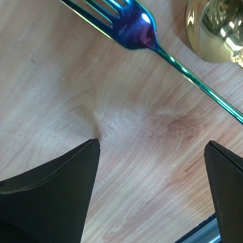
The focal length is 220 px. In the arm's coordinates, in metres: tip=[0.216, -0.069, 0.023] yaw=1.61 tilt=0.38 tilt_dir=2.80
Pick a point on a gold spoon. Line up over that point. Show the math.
Gold spoon: pixel (220, 30)
Where the gripper would land: (148, 135)
Offset right in the image: about 0.038 m
Offset up in the image: about 0.074 m
Image right, in the arm's axes = (cos(yaw), sin(yaw)) = (cos(1.61), sin(1.61)) = (-0.039, 0.999)
Image up, in the arm's axes = (-sin(yaw), cos(yaw)) = (-0.999, -0.039)
Move = offset right * image right + offset up * image up = 0.038 * (-0.039, 0.999) + 0.074 * (-0.999, -0.039) = (-0.075, 0.035) m
New position = tip + move = (0.216, -0.069) + (-0.075, 0.035) = (0.141, -0.034) m
Distance to move = sqrt((-0.075)^2 + 0.035^2) = 0.083 m
Lined up before moving (within 0.02 m)? 0.083 >= 0.02, so no
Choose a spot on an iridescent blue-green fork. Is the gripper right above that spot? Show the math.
Iridescent blue-green fork: pixel (176, 64)
Where the gripper would land: (148, 135)
Offset right in the image: about 0.018 m
Offset up in the image: about 0.052 m
Image right, in the arm's axes = (cos(yaw), sin(yaw)) = (cos(1.61), sin(1.61)) = (-0.039, 0.999)
Image up, in the arm's axes = (-sin(yaw), cos(yaw)) = (-0.999, -0.039)
Move = offset right * image right + offset up * image up = 0.018 * (-0.039, 0.999) + 0.052 * (-0.999, -0.039) = (-0.053, 0.016) m
New position = tip + move = (0.216, -0.069) + (-0.053, 0.016) = (0.163, -0.053) m
Distance to move = sqrt((-0.053)^2 + 0.016^2) = 0.055 m
Lined up (within 0.02 m)? 0.055 >= 0.02, so no
